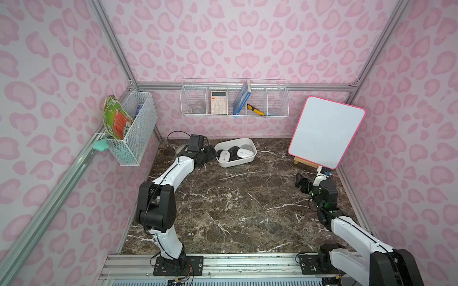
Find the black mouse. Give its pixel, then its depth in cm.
(233, 150), 111.4 cm
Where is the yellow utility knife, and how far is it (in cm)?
(255, 110), 99.6 cm
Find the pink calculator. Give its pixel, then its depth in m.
(218, 98), 0.962 m
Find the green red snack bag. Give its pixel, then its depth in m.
(117, 121), 0.764 m
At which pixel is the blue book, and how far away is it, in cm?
(242, 97), 90.7 cm
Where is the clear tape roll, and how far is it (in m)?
(196, 109), 0.996 m
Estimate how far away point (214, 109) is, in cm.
97.2
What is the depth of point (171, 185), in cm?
51.6
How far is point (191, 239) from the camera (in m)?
0.823
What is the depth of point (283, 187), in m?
0.992
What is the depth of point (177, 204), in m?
0.930
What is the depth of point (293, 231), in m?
0.840
